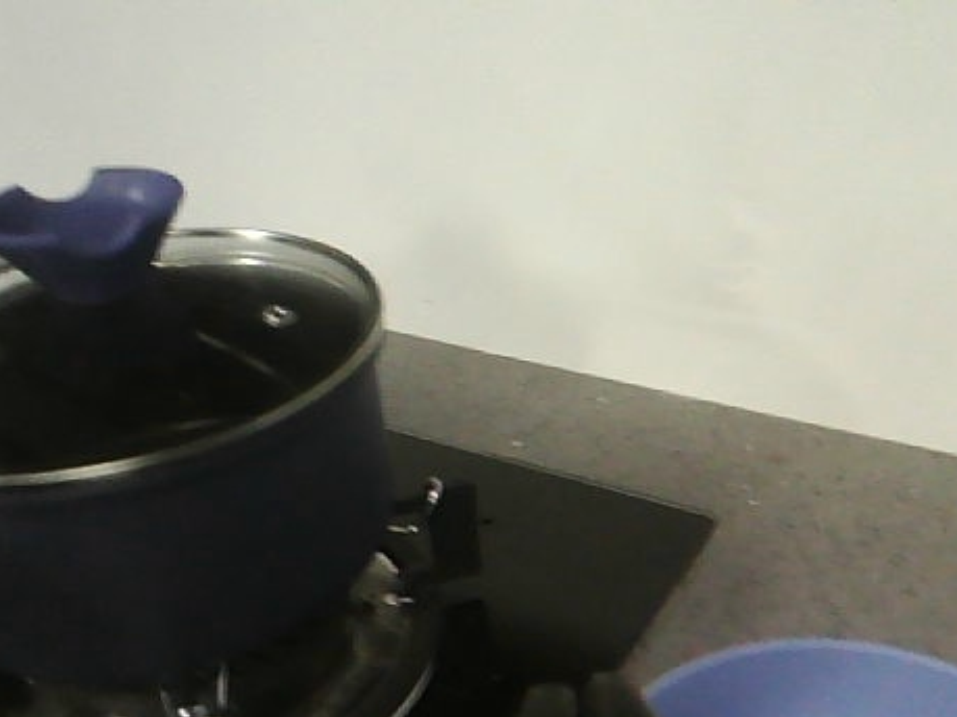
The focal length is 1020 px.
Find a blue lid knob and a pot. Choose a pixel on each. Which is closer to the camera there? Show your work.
Blue lid knob: pixel (86, 249), depth ~ 30.5 cm
Pot: pixel (151, 467), depth ~ 27.2 cm
Depths: 27.2 < 30.5
Answer: pot
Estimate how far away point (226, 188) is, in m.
0.66
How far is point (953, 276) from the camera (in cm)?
48.2
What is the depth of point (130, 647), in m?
0.31
